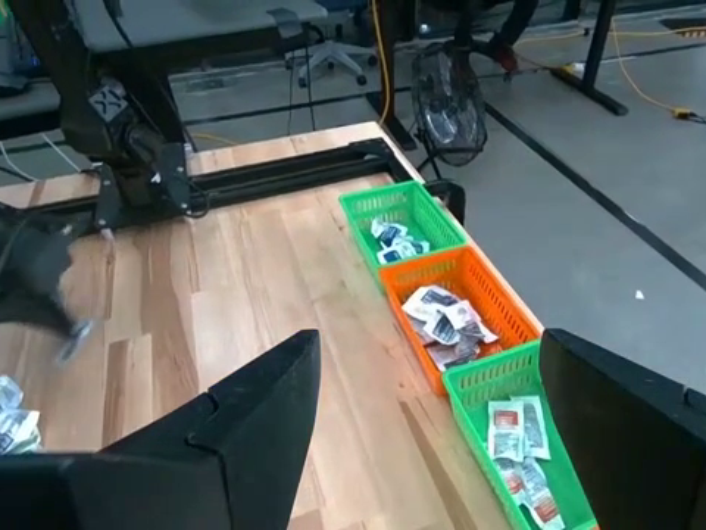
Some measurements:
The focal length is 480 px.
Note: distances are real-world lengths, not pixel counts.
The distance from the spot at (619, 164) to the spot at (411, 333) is 235.6 cm.
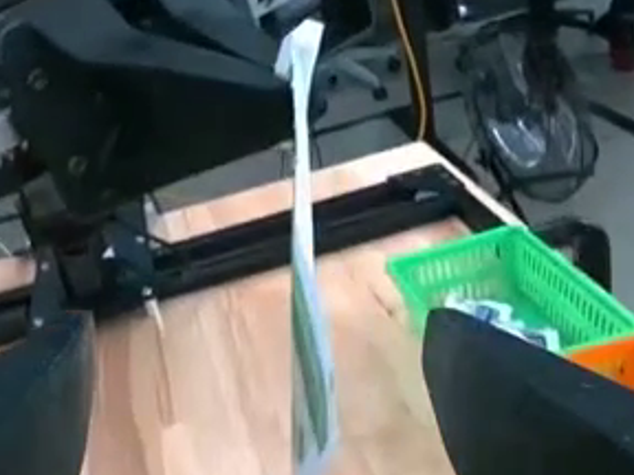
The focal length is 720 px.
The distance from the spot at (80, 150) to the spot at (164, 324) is 49.3 cm.
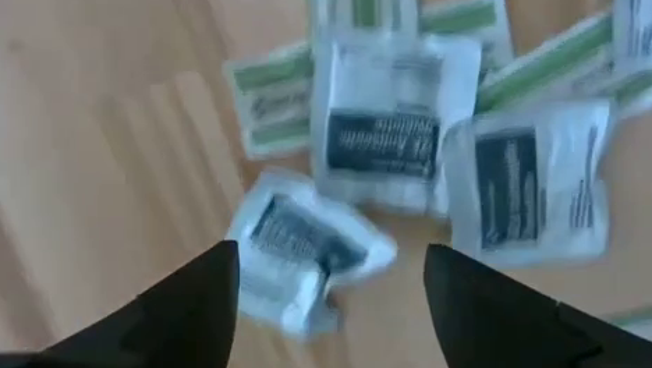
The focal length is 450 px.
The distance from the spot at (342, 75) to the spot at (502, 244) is 7.6 cm.
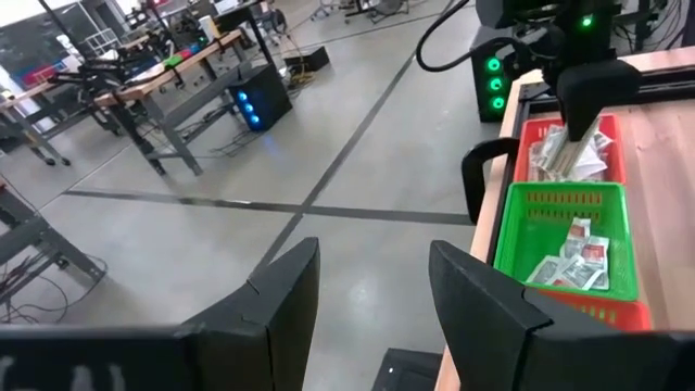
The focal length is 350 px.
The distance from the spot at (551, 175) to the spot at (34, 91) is 592.5 cm.
